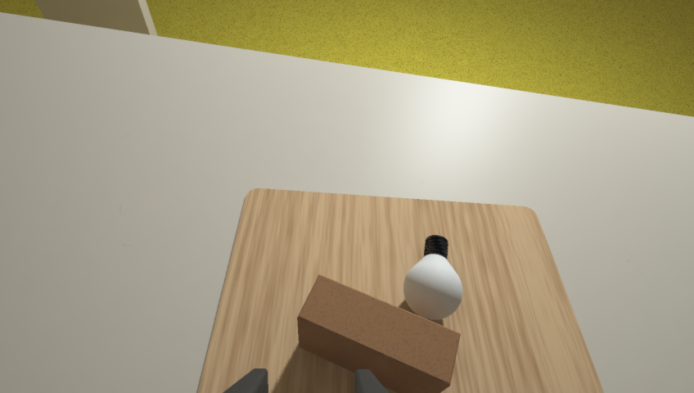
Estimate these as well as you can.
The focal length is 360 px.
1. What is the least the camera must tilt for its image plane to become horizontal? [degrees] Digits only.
39
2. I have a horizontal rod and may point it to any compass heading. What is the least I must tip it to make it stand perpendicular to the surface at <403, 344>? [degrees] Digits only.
90
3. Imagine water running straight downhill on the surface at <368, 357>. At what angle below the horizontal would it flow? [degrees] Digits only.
90
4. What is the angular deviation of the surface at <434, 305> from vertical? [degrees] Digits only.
32
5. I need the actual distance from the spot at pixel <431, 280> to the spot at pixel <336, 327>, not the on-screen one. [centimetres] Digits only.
7.2
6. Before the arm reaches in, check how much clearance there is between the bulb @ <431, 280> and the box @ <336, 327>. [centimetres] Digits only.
1.8
